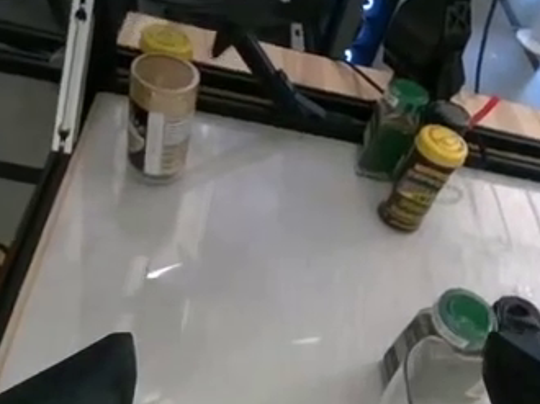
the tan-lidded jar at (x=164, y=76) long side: 5 in
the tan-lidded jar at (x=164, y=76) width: 2 in
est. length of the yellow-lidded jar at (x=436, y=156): 4 in
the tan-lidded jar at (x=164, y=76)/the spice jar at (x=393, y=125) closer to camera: The tan-lidded jar
